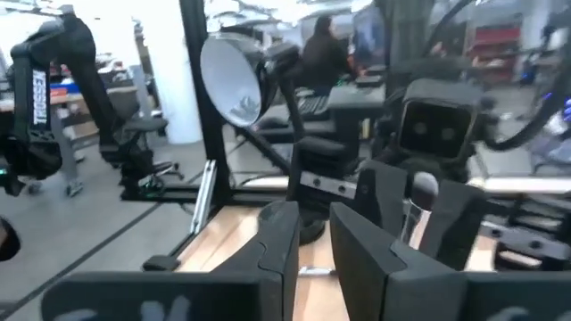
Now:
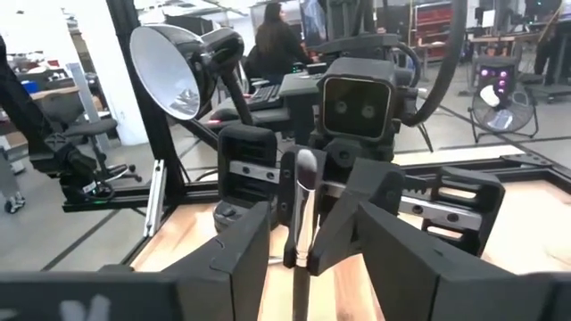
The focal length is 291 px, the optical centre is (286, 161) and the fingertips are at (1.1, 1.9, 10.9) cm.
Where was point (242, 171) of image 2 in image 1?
[312, 183]
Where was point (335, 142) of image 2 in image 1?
[413, 161]
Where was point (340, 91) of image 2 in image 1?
[421, 113]
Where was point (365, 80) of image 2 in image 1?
[448, 105]
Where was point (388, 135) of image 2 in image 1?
[462, 157]
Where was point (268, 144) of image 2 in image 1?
[342, 159]
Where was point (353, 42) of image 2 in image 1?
[427, 64]
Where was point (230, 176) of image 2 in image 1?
[299, 186]
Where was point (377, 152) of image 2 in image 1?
[454, 173]
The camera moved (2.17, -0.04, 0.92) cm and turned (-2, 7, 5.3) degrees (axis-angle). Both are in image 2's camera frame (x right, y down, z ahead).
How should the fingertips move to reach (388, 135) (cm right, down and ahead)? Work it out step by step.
In image 1: (462, 157)
Lens distortion: small
Corrected for the turn = (462, 157) rotated by (2, -7, -5.3) degrees = (415, 134)
Shift in x = 415 - 388 = 27 px
Pixels from centre = 415 - 286 = 129 px
Depth = (focal length × move right - pixels from centre × move ahead) / shift = (291 × 2.17 - 129 × 0.92) / 27 = (631.47 - 118.68) / 27 = 512.79 / 27 = 19.0 cm
Right of the camera = (x - centre x) × depth / focal length = (388 - 286) × 19.0 / 291 = 6.7 cm
Down from the camera = (y - centre y) × depth / focal length = (135 - 161) × 19.0 / 291 = -1.7 cm
From the fingertips = (right, down, depth) - fingertips = (6.7, -1.7, 19.0) - (1.1, 1.9, 10.9) = (5.6, -3.6, 8.1) cm
Between the fingers? no
